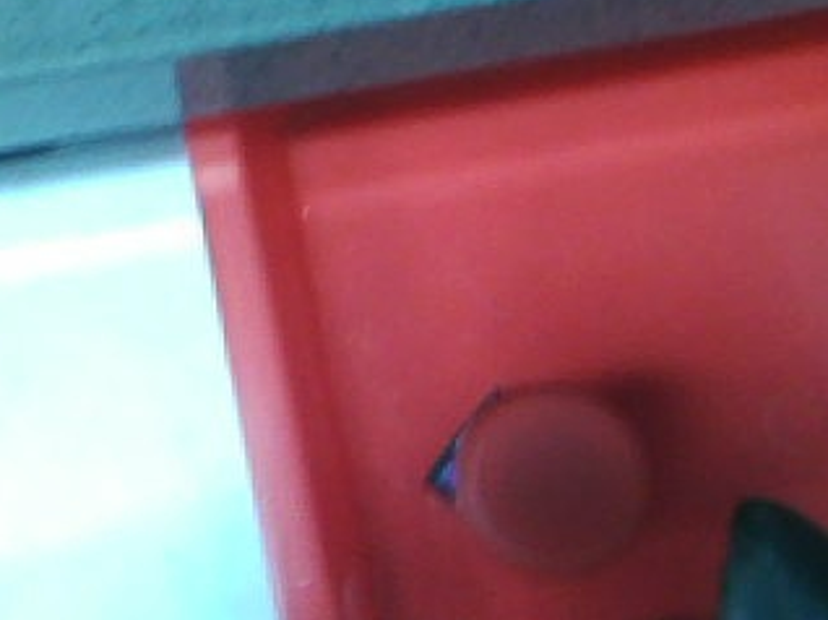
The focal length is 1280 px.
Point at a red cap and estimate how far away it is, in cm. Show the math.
Location: (553, 472)
Edges: (459, 480), (649, 480)
Apparent span = 649 − 459 = 190 px
Real span ≈ 3.6 cm
Distance from the camera = focal length × real span ÷ apparent span = 1280 × 3.6 ÷ 190 = 24.3 cm
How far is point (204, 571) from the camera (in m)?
0.315
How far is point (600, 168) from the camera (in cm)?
33.0
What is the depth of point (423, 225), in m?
0.330
